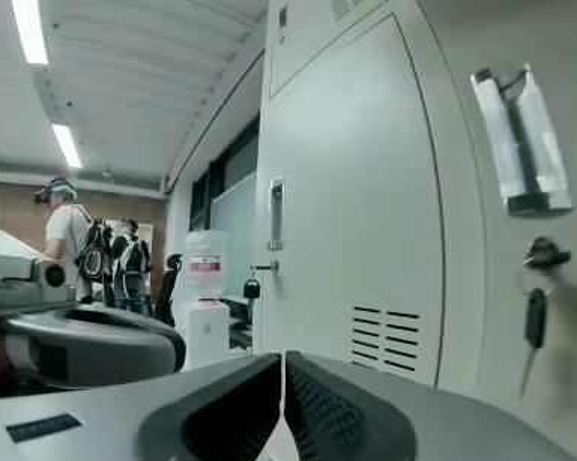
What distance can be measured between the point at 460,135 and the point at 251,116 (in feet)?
7.727

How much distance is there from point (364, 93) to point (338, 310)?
0.234 m

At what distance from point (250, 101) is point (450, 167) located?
2.192m

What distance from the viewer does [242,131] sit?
2412 millimetres

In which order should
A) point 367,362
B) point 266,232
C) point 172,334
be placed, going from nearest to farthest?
point 172,334
point 367,362
point 266,232

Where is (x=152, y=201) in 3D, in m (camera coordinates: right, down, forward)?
(-2.588, -0.567, 3.942)

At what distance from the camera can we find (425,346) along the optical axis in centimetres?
14.9

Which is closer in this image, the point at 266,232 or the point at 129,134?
the point at 266,232

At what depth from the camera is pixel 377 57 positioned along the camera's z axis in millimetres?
208

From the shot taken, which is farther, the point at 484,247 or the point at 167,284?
the point at 167,284

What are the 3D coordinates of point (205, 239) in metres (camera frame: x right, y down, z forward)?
(-0.543, 0.056, 1.425)

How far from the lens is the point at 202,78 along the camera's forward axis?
1922 millimetres

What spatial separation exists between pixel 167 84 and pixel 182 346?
2.646m

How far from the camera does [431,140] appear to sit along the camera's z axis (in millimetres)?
163

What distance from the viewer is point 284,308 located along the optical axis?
0.298m

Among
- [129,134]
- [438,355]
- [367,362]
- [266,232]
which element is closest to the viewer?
[438,355]

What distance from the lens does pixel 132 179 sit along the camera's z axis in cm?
370.8

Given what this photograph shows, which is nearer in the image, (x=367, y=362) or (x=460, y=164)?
(x=460, y=164)

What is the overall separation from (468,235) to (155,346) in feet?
0.685

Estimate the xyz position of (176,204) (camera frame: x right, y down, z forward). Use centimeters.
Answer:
(-185.8, -43.8, 354.4)

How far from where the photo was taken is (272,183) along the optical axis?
1.158 ft

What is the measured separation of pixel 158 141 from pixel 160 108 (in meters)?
0.777

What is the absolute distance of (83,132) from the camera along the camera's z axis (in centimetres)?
234.9
